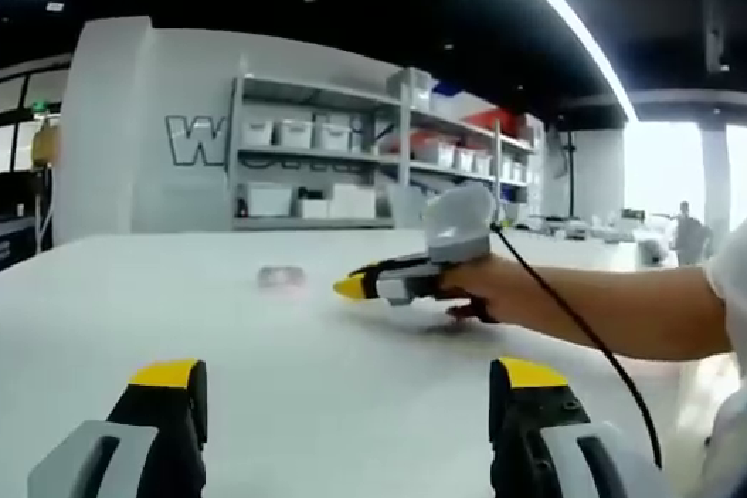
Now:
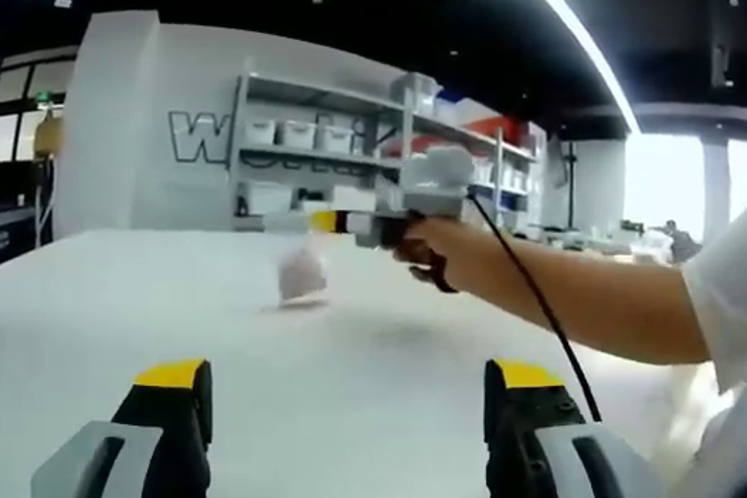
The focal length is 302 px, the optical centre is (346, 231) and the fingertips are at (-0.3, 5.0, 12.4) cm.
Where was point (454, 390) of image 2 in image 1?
[459, 389]
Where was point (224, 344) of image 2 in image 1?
[223, 345]
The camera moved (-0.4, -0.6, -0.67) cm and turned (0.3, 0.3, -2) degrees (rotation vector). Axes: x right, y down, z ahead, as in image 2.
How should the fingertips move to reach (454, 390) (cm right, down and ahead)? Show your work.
Match in image 1: (459, 389)
Lens distortion: too large to triangulate
Depth ≈ 21.1 cm
Right of the camera ≈ 8.8 cm
Down from the camera ≈ 13.0 cm
From the fingertips = (right, down, depth) - fingertips = (8.8, 13.0, 21.1) - (-0.3, 5.0, 12.4) = (9.1, 8.0, 8.7) cm
Between the fingers? no
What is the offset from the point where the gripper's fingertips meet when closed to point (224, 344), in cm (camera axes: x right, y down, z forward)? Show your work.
Match in image 1: (223, 345)
Lens distortion: too large to triangulate
Depth ≈ 26.3 cm
Right of the camera ≈ -11.9 cm
Down from the camera ≈ 10.9 cm
From the fingertips = (right, down, depth) - fingertips = (-11.9, 10.9, 26.3) - (-0.3, 5.0, 12.4) = (-11.6, 5.9, 13.9) cm
Between the fingers? no
